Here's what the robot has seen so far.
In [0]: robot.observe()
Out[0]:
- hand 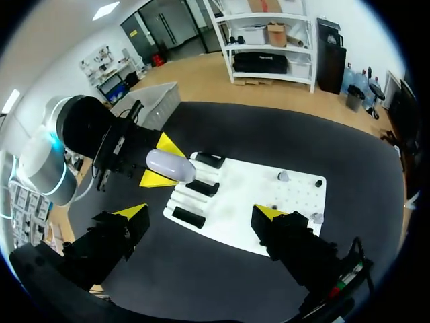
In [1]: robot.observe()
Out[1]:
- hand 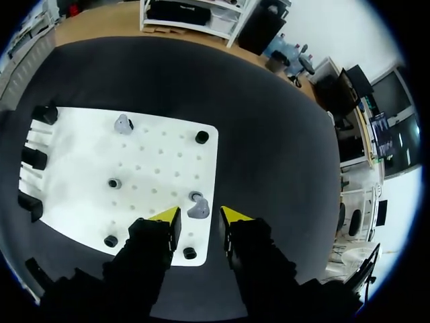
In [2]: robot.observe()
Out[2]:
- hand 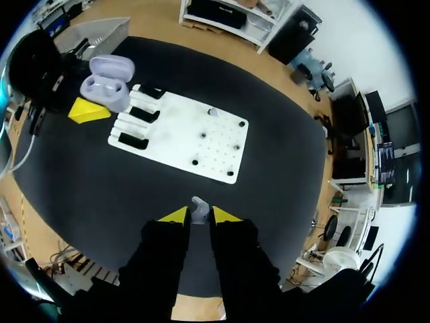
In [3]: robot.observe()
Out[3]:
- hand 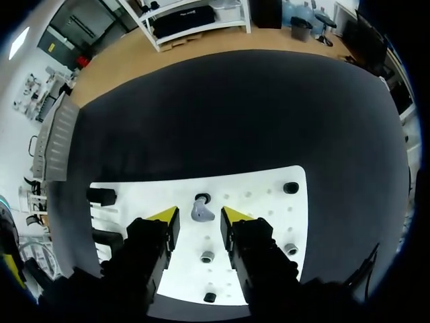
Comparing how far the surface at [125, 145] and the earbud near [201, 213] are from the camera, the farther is the surface at [125, 145].
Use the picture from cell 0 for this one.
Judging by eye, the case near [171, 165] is 0.128 meters from the camera.
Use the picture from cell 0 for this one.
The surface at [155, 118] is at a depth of 0.405 meters.
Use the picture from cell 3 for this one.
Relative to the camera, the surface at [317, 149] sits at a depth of 0.116 meters.
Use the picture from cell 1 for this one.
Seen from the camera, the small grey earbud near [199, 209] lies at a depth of 0.104 meters.
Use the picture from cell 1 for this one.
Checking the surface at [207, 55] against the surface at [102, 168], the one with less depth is the surface at [102, 168].
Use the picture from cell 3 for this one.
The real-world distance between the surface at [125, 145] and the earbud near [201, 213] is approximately 0.150 meters.
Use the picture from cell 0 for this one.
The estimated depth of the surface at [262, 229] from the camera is 0.083 meters.
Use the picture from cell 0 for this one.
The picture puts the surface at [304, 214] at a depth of 0.183 meters.
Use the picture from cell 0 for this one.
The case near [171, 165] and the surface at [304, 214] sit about 0.225 meters from each other.
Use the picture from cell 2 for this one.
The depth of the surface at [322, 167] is 0.402 meters.
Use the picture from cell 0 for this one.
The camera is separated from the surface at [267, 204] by 0.218 meters.
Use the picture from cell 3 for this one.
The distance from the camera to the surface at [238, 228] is 0.079 meters.
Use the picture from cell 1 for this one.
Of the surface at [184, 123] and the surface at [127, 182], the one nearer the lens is the surface at [127, 182].
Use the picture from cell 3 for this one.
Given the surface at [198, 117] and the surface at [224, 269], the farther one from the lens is the surface at [198, 117].
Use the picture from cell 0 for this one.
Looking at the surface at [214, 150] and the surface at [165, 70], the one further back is the surface at [165, 70].
